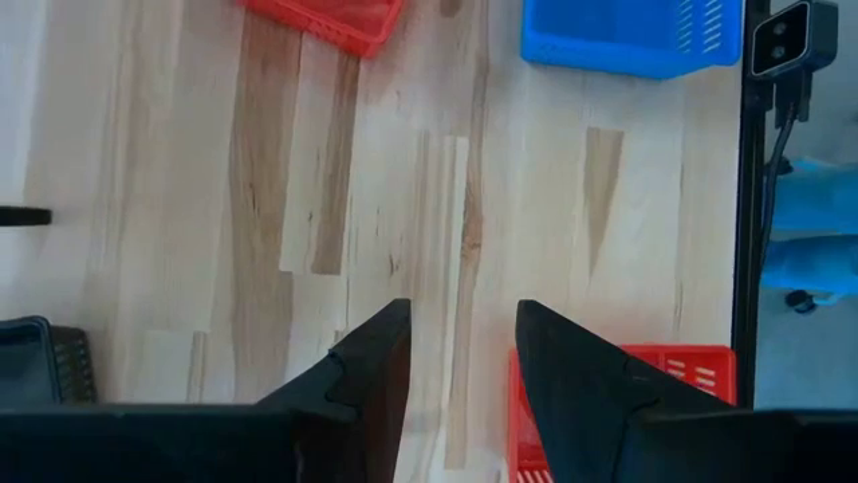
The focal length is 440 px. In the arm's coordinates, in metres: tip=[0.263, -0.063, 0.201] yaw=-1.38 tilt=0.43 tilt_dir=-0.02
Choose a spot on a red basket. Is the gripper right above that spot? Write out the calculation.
Red basket: pixel (353, 35)
Spot straight below the gripper: (418, 292)
Offset right in the picture ≈ -0.047 m
Offset up in the picture ≈ 0.171 m
Picture right, in the arm's axes = (cos(yaw), sin(yaw)) = (cos(-1.38), sin(-1.38)) = (0.190, -0.982)
Picture up, in the arm's axes = (-sin(yaw), cos(yaw)) = (0.982, 0.190)
Move = offset right * picture right + offset up * picture up = -0.047 * (0.190, -0.982) + 0.171 * (0.982, 0.190) = (0.159, 0.079) m
New position = tip + move = (0.263, -0.063) + (0.159, 0.079) = (0.422, 0.016) m
Distance to move = sqrt(0.159^2 + 0.079^2) = 0.178 m
Lined up (within 0.02 m)? 0.178 >= 0.02, so no
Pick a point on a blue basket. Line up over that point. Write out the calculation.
Blue basket: pixel (633, 34)
Spot straight below the gripper: (418, 292)
Offset right in the picture ≈ 0.177 m
Offset up in the picture ≈ 0.211 m
Picture right, in the arm's axes = (cos(yaw), sin(yaw)) = (cos(-1.38), sin(-1.38)) = (0.190, -0.982)
Picture up, in the arm's axes = (-sin(yaw), cos(yaw)) = (0.982, 0.190)
Move = offset right * picture right + offset up * picture up = 0.177 * (0.190, -0.982) + 0.211 * (0.982, 0.190) = (0.241, -0.134) m
New position = tip + move = (0.263, -0.063) + (0.241, -0.134) = (0.504, -0.197) m
Distance to move = sqrt(0.241^2 + (-0.134)^2) = 0.276 m
Lined up before the move (within 0.02 m)? 0.276 >= 0.02, so no
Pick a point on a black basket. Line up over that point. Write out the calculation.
Black basket: pixel (46, 361)
Spot straight below the gripper: (418, 292)
Offset right in the picture ≈ -0.219 m
Offset up in the picture ≈ -0.038 m
Picture right, in the arm's axes = (cos(yaw), sin(yaw)) = (cos(-1.38), sin(-1.38)) = (0.190, -0.982)
Picture up, in the arm's axes = (-sin(yaw), cos(yaw)) = (0.982, 0.190)
Move = offset right * picture right + offset up * picture up = -0.219 * (0.190, -0.982) + (-0.038) * (0.982, 0.190) = (-0.079, 0.208) m
New position = tip + move = (0.263, -0.063) + (-0.079, 0.208) = (0.184, 0.145) m
Distance to move = sqrt((-0.079)^2 + 0.208^2) = 0.222 m
Lined up before the move (within 0.02 m)? 0.222 >= 0.02, so no
